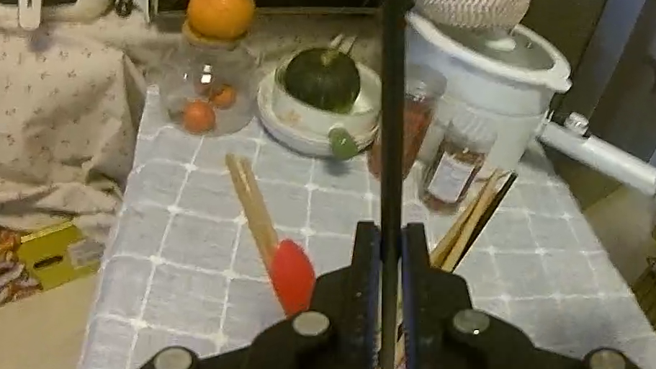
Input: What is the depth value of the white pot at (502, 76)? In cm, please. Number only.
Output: 50.6
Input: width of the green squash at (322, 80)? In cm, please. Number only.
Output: 9.8
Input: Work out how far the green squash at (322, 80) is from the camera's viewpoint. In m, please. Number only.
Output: 0.544
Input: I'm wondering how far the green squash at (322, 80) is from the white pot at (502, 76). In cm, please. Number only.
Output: 21.9
